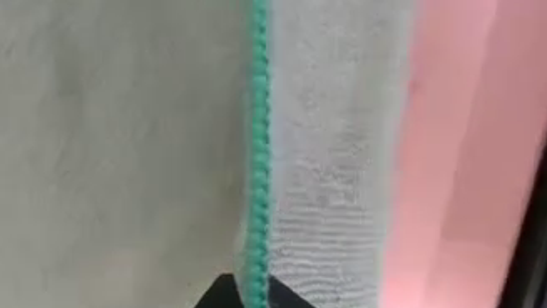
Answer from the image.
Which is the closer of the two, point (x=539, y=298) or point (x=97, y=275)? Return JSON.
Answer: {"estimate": "point (x=97, y=275)"}
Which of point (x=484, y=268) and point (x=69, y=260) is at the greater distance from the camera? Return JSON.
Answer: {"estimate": "point (x=484, y=268)"}
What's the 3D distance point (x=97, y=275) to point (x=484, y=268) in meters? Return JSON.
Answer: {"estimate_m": 0.157}
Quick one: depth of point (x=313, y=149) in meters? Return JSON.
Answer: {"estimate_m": 0.164}
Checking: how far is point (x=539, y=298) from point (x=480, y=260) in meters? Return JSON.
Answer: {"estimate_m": 0.041}
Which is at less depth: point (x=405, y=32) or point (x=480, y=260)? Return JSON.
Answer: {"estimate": "point (x=405, y=32)"}
